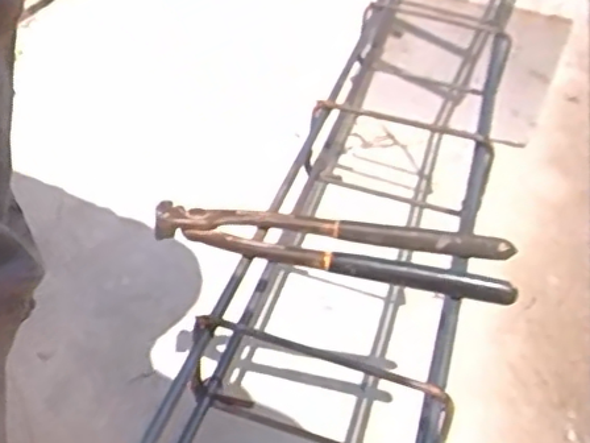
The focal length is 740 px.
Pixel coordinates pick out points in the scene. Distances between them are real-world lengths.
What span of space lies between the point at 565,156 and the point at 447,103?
174 millimetres

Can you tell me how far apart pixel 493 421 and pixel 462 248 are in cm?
30.3

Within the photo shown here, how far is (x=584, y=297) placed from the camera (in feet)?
2.64

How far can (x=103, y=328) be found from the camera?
73.0 cm

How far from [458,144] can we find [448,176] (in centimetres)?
5.2

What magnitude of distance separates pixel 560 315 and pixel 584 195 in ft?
0.72

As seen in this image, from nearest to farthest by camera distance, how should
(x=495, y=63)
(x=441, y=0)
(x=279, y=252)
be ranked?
(x=279, y=252), (x=495, y=63), (x=441, y=0)

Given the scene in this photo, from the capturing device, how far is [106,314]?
0.75 meters

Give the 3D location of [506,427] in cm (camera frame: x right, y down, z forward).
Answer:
(19.6, 19.1, 68.5)

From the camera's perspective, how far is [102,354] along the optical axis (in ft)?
2.33

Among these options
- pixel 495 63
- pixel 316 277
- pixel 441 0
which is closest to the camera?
pixel 495 63

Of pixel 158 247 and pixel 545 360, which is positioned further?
pixel 158 247

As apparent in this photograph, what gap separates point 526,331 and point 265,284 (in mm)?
383

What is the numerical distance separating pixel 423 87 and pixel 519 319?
363 millimetres

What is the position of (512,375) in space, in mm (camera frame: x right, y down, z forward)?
(214, 150, 725)

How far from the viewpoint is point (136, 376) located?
0.70 m

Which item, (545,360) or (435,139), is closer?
(545,360)

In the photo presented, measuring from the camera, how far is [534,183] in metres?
0.97

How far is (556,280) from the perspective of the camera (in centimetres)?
83.3

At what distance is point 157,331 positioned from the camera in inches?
28.95

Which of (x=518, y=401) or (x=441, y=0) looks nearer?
(x=518, y=401)

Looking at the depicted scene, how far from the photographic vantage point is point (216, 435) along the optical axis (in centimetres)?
63.6

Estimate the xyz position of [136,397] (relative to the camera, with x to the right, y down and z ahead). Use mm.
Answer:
(-147, 163, 682)
